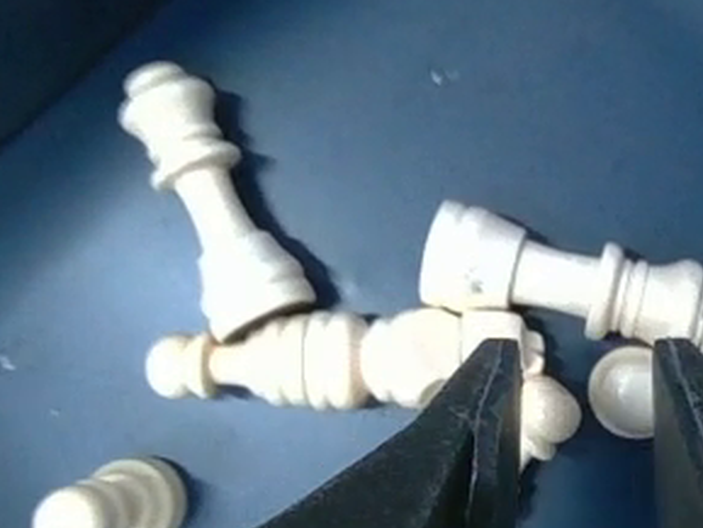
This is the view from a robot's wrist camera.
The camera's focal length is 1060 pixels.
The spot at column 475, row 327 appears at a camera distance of 17.2 centimetres.
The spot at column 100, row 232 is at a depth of 20.4 centimetres.
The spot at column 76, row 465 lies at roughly 20.1 centimetres from the camera.
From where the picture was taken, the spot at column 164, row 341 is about 18.7 centimetres away.
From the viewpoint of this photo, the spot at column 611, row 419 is 17.4 centimetres away.
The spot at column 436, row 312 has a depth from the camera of 17.6 centimetres.
